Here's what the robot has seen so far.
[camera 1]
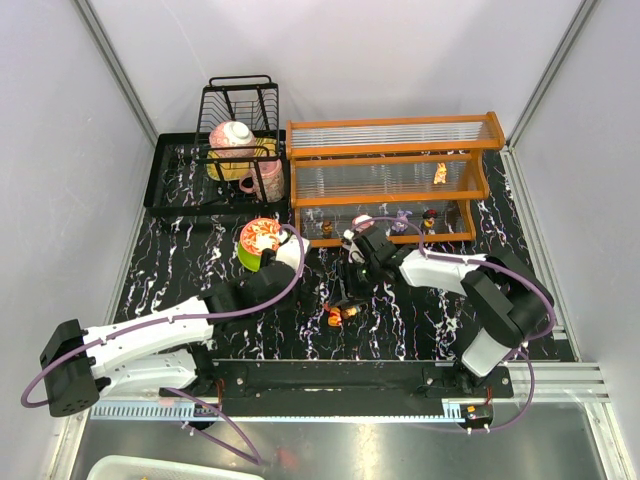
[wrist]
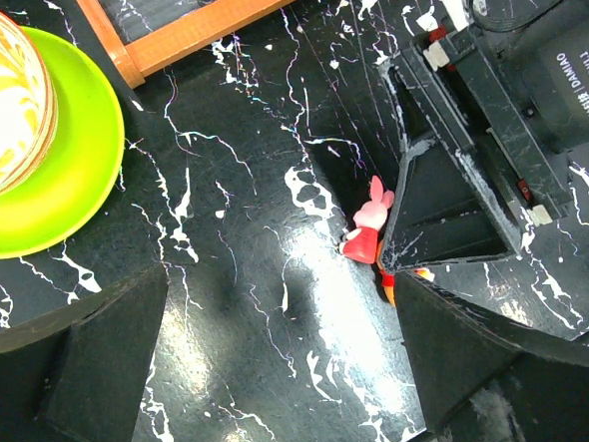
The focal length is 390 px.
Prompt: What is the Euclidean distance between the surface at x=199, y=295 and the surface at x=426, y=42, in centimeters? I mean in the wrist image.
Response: 19.7 cm

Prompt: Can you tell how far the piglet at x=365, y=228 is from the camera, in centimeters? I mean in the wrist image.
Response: 25.4 cm

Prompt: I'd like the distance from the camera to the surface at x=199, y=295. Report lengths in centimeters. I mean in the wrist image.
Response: 25.9 cm

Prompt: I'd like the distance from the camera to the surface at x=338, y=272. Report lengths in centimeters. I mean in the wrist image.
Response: 26.9 cm

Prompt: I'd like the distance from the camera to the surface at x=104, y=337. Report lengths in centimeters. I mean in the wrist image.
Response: 9.4 cm

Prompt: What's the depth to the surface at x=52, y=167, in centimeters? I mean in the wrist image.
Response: 25.4 cm

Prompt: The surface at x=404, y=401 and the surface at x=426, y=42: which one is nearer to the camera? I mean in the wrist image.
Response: the surface at x=426, y=42

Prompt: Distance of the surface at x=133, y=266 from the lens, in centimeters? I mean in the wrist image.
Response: 25.6 cm

